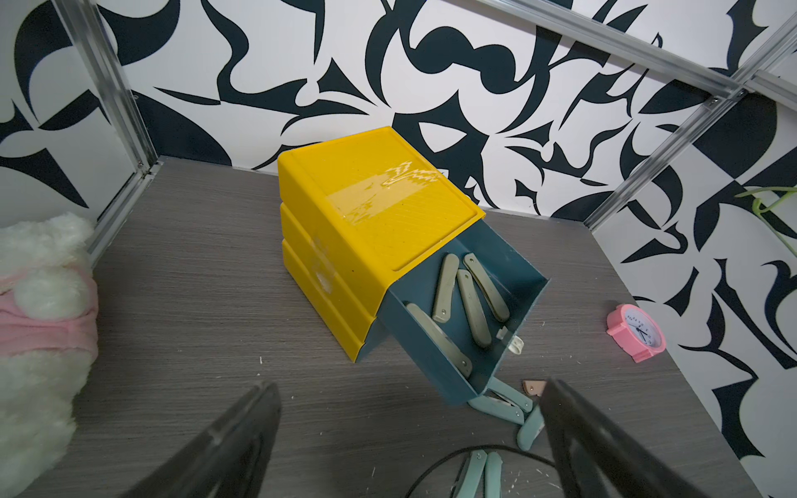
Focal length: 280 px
Is the closest approach of the TCP's axis to the yellow box at pixel <375, 194> within 1.8 centimeters?
No.
sideways offset the blue drawer at pixel <431, 362> vs gripper
Use a full sentence.
Measured sideways from the fingers, the position of the blue drawer at pixel <431, 362> is 2.5 centimeters right.
Is the blue drawer at pixel <431, 362> still farther away than 9.4 centimeters along the line the tool tip is pointing?
Yes.
